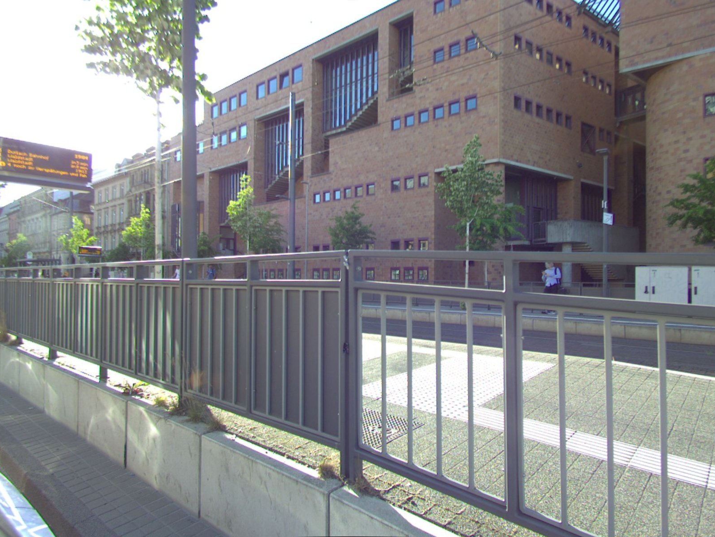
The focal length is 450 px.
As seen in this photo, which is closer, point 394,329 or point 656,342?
point 656,342

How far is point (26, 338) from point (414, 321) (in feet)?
32.5

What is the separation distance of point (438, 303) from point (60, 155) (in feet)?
39.5

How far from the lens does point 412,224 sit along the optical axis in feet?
104

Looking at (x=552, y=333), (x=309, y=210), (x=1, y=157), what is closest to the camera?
(x=1, y=157)

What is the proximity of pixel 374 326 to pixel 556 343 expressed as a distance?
192 inches

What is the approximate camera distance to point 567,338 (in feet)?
32.9

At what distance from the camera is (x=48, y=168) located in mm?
8693

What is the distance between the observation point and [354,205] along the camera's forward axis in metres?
31.5

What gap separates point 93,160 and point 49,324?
5.89 metres

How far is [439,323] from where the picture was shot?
12859 mm

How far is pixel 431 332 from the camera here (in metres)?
11.0

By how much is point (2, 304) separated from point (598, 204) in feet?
131

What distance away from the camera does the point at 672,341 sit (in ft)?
30.3

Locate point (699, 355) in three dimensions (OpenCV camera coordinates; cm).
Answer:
(579, 144, 759)

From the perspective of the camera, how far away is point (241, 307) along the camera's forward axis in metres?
19.1

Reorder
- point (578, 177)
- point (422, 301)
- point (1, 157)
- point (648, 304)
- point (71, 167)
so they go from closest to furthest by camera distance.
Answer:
point (1, 157) → point (71, 167) → point (648, 304) → point (422, 301) → point (578, 177)

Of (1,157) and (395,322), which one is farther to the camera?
(395,322)

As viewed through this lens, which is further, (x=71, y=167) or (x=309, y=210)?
(x=309, y=210)

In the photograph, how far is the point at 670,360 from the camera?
24.2 ft

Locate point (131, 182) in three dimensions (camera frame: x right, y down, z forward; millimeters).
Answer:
(-32395, -11959, 63643)

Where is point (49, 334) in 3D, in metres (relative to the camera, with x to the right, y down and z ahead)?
(-3.24, 0.68, 4.69)

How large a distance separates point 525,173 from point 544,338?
2310cm
